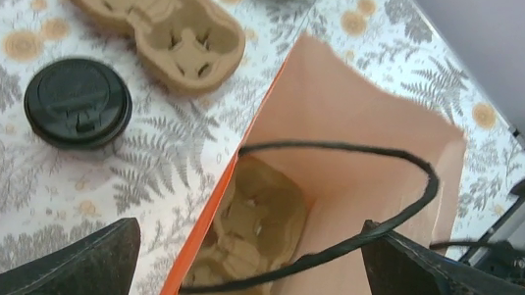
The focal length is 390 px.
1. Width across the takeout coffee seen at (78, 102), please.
0.089 meters
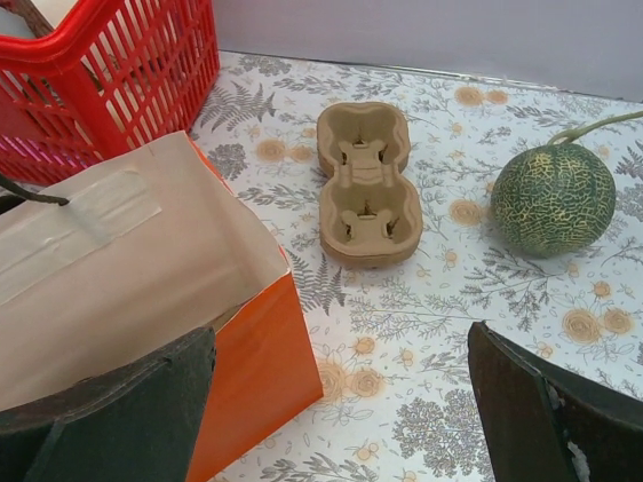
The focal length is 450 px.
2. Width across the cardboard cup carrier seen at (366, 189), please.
0.094 meters
